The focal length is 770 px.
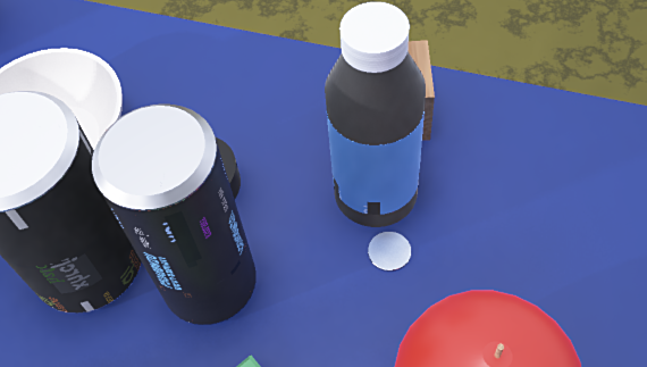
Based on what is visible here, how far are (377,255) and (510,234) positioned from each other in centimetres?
7.5

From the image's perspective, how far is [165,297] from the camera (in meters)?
0.395

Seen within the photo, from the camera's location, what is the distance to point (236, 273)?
0.384 meters

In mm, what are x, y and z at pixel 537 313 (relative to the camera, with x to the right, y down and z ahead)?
(93, 56, 342)

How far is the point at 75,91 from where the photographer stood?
494 millimetres

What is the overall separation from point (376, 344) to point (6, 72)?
286 mm

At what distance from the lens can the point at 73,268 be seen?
1.241ft

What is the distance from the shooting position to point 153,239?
1.072 ft

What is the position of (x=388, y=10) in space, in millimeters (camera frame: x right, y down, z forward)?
(29, -77, 339)

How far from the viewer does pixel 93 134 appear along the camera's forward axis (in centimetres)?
48.3

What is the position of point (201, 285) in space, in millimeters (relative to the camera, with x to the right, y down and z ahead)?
(-59, 49, 370)

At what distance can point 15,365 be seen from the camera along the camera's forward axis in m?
0.410

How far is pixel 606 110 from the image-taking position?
0.474 m

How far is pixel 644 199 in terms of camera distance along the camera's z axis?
1.446 feet
